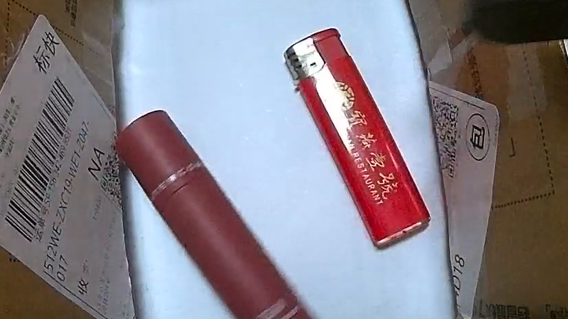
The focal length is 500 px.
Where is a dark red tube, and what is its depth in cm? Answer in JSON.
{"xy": [153, 148], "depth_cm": 18.3}
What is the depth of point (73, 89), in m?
0.163
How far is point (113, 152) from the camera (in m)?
0.192
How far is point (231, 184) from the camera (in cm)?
19.8
